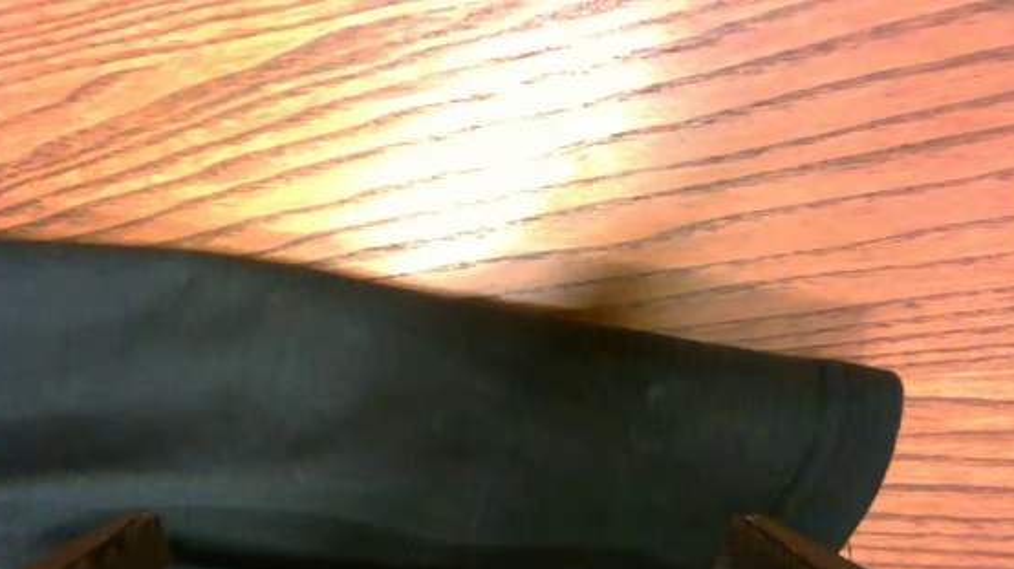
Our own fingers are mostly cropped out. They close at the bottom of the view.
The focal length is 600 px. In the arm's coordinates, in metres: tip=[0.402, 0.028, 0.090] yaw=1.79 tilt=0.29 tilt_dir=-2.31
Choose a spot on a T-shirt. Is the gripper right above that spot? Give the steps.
T-shirt: at (409, 403)
Spot straight below the gripper: (490, 389)
Error right in the picture ≈ -0.025 m
Error up in the picture ≈ -0.007 m
Picture right, in the arm's axes = (cos(yaw), sin(yaw)) = (cos(1.79), sin(1.79)) = (-0.217, 0.976)
Picture up, in the arm's axes = (-sin(yaw), cos(yaw)) = (-0.976, -0.217)
Move = error right × picture right + error up × picture up = -0.025 × (-0.217, 0.976) + (-0.007) × (-0.976, -0.217) = (0.012, -0.023) m
New position = tip + move = (0.402, 0.028) + (0.012, -0.023) = (0.414, 0.005) m
Distance to move = √(0.012² + (-0.023)²) = 0.026 m
Lined up (within 0.02 m)? 0.026 ≥ 0.02, so no
